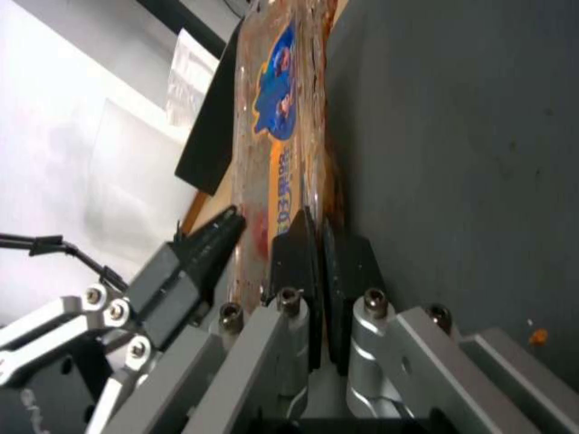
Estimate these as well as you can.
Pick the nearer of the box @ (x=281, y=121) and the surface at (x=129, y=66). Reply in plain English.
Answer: The box @ (x=281, y=121) is nearer.
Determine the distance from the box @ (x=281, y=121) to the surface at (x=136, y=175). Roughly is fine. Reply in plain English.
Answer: 557 mm or so.
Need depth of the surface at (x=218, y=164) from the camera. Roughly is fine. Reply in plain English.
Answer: 540 mm or so.
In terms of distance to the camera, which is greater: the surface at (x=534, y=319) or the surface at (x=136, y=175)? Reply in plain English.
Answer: The more distant is the surface at (x=136, y=175).
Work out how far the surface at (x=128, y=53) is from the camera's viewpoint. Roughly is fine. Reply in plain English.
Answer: Approximately 620 mm.
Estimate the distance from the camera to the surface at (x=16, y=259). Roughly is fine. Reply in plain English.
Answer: Roughly 820 mm from the viewpoint.
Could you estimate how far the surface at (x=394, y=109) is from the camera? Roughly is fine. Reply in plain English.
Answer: 158 mm, roughly.
